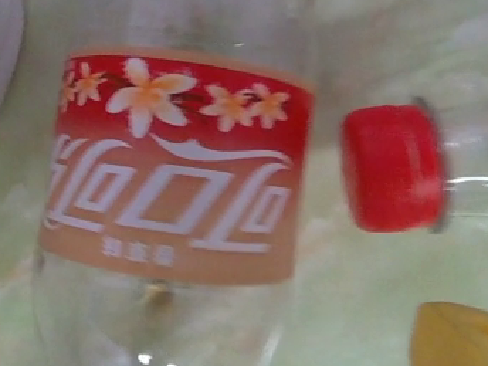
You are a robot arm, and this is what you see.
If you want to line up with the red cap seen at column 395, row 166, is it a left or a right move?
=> Right.
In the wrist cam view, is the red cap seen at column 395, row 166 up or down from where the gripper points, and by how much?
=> Up 0.004 metres.
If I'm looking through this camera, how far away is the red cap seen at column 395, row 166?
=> About 0.122 metres.
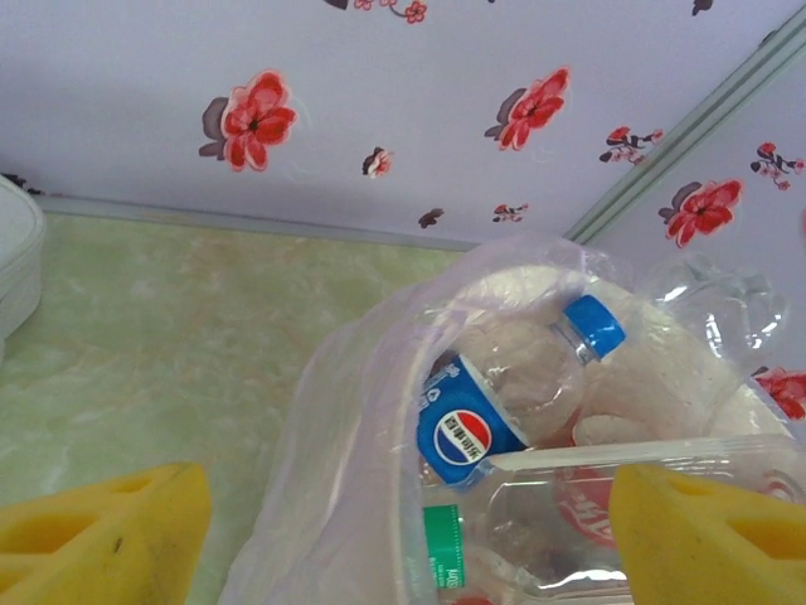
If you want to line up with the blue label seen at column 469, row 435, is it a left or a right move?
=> Right.
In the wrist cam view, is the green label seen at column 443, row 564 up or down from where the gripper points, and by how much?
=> Down 0.110 metres.
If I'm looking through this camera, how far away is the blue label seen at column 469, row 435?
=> About 0.237 metres.
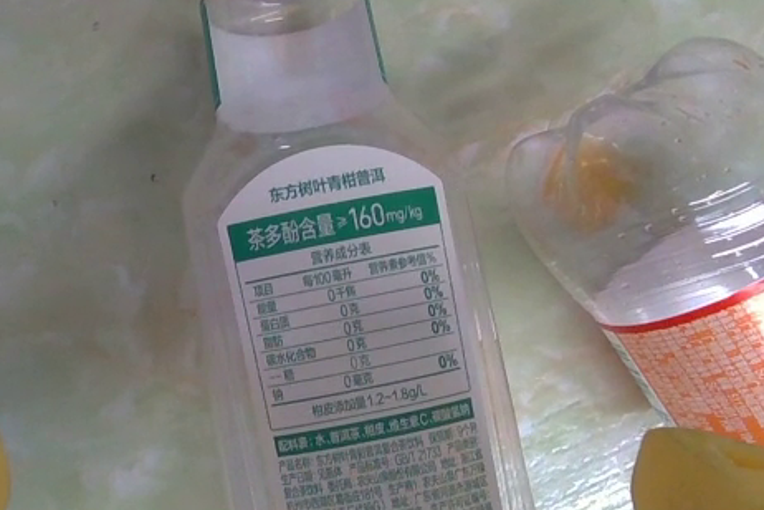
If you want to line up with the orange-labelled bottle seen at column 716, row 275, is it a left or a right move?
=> Right.
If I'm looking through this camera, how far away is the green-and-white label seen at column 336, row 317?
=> About 0.119 metres.
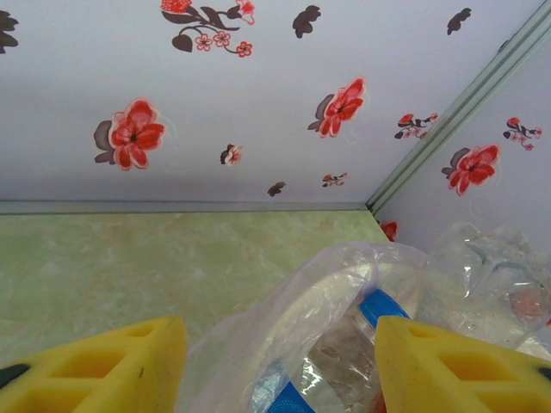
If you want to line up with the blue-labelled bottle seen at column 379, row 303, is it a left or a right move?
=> Right.
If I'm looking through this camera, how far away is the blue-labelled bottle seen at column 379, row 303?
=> About 0.192 metres.
